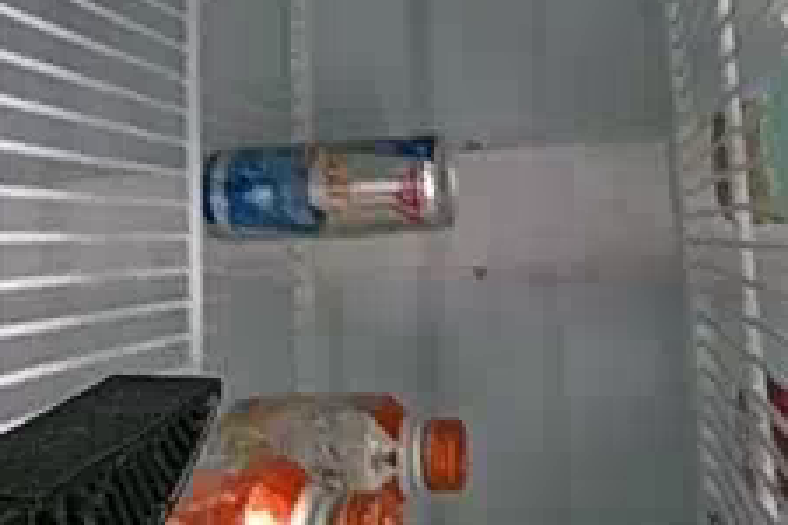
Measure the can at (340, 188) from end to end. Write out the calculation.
Physical span ≈ 13.5 cm
Endpoints: (203, 198), (452, 181)
Span in pixels = √((452 - 203)² + (198 - 181)²) = 250 px
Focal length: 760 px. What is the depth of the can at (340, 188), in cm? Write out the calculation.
Distance = focal length × physical span / span in pixels = 760 × 13.5 / 250 = 41.0 cm
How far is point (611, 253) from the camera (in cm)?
54.1
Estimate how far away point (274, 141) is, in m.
0.560
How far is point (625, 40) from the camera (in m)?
0.558
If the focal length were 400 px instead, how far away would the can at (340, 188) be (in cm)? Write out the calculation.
Distance = focal length × physical span / span in pixels = 400 × 13.5 / 250 = 21.6 cm
